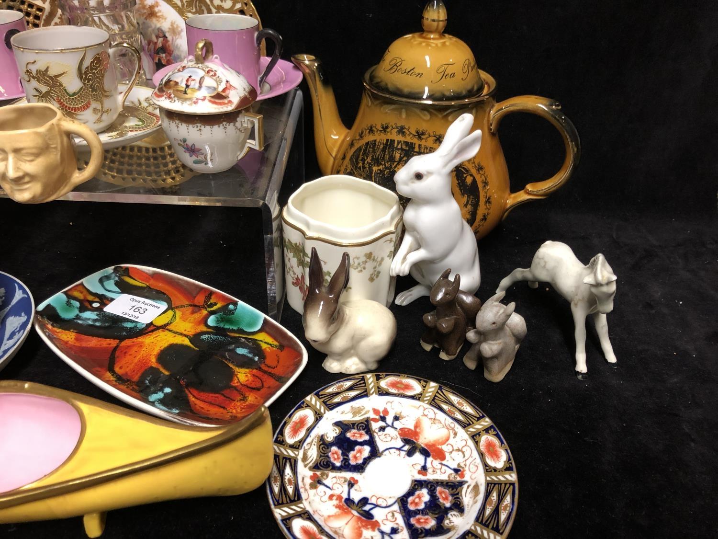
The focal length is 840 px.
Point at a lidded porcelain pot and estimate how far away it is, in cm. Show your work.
Location: (208, 111)
Edges: (188, 57), (228, 169)
Apparent size = sqrt((228 - 188)^2 + (169 - 57)^2) = 119 px
Real size: about 7.5 cm
Depth = focal length * real size / apparent size = 840 * 7.5 / 119 = 52.9 cm
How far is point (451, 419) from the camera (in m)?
0.525
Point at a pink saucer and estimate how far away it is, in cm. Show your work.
Location: (274, 79)
Edges: (153, 74), (301, 77)
Apparent size = sqrt((301 - 153)^2 + (77 - 74)^2) = 148 px
Real size: about 11.4 cm
Depth = focal length * real size / apparent size = 840 * 11.4 / 148 = 64.7 cm
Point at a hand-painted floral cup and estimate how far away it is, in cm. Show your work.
Location: (340, 232)
Edges: (324, 176), (360, 298)
Apparent size = sqrt((360 - 324)^2 + (298 - 176)^2) = 127 px
Real size: about 8.9 cm
Depth = focal length * real size / apparent size = 840 * 8.9 / 127 = 58.9 cm
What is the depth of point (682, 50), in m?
0.700
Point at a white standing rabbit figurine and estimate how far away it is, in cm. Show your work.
Location: (436, 217)
Edges: (428, 294), (461, 115)
Apparent size = sqrt((461 - 428)^2 + (294 - 115)^2) = 182 px
Real size: about 12.3 cm
Depth = focal length * real size / apparent size = 840 * 12.3 / 182 = 56.8 cm
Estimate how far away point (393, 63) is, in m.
0.595
